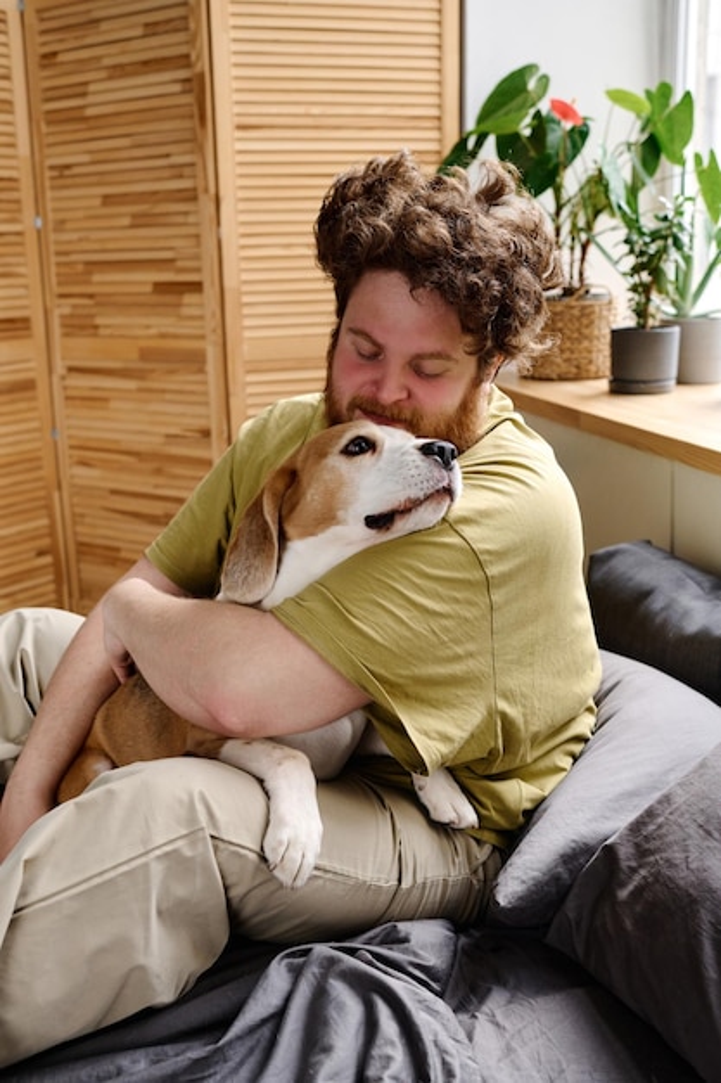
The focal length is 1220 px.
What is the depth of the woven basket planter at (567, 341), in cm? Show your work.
Endpoints: (522, 373), (609, 372)
Actual size ≈ 21.0 cm
Size in pixels = √((609 - 522)² + (373 - 372)²) = 87 px
Distance = focal length × actual size / size in pixels = 1220 × 21.0 / 87 = 294.5 cm
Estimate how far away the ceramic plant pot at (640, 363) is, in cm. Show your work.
Endpoints: (610, 359), (678, 359)
Actual size ≈ 14.7 cm
Size in pixels = 678 - 610 = 68 px
Distance = focal length × actual size / size in pixels = 1220 × 14.7 / 68 = 263.7 cm
